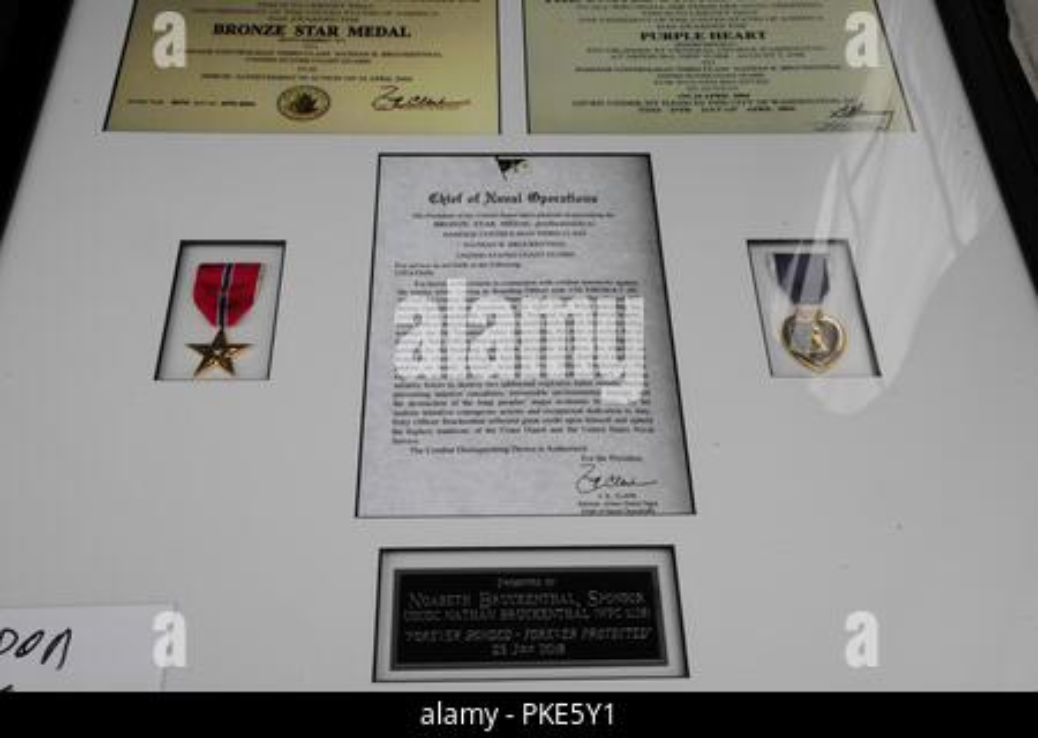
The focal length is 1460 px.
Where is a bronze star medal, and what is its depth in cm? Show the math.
Location: (224, 310)
Endpoints: (213, 370), (231, 264)
Apparent size = sqrt((231 - 213)^2 + (370 - 264)^2) = 108 px
Actual size: about 7.2 cm
Depth = focal length * actual size / apparent size = 1460 * 7.2 / 108 = 97.3 cm
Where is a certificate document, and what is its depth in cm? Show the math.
Location: (520, 340)
Endpoints: (506, 160), (533, 510)
Apparent size = sqrt((533 - 506)^2 + (510 - 160)^2) = 351 px
Actual size: about 23.3 cm
Depth = focal length * actual size / apparent size = 1460 * 23.3 / 351 = 96.9 cm
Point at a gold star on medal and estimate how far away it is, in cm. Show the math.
Location: (217, 354)
Endpoints: (194, 370), (250, 347)
Apparent size = sqrt((250 - 194)^2 + (370 - 347)^2) = 61 px
Actual size: about 3.9 cm
Depth = focal length * actual size / apparent size = 1460 * 3.9 / 61 = 93.3 cm
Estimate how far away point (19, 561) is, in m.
0.876
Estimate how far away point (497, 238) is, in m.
1.006
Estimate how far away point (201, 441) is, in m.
0.920
